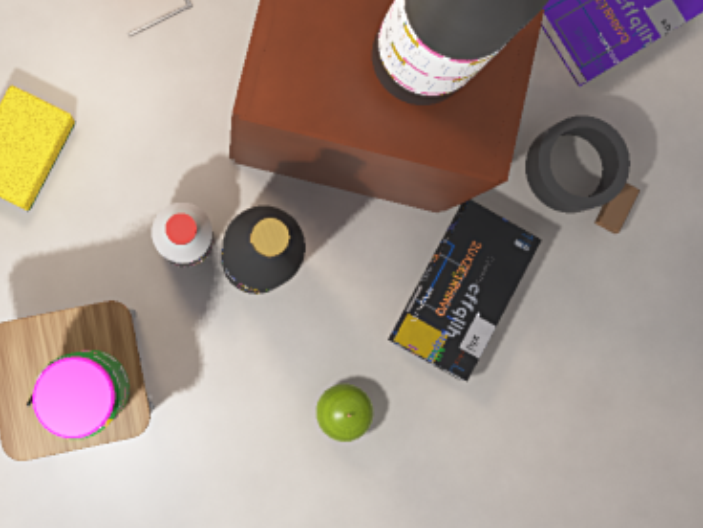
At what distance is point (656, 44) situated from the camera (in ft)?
3.912

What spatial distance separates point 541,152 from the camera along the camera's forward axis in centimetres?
111.8

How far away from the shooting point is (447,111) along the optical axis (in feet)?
2.951

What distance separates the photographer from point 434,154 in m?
0.896

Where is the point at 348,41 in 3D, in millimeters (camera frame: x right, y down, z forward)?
(-3, -194, 892)

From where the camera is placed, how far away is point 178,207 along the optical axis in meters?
1.010

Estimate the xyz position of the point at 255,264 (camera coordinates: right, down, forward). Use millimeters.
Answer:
(-84, 1, 894)

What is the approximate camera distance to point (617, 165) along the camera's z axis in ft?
3.707

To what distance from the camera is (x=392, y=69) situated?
2.752 feet

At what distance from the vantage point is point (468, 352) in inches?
43.47

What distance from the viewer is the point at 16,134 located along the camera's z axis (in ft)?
3.460
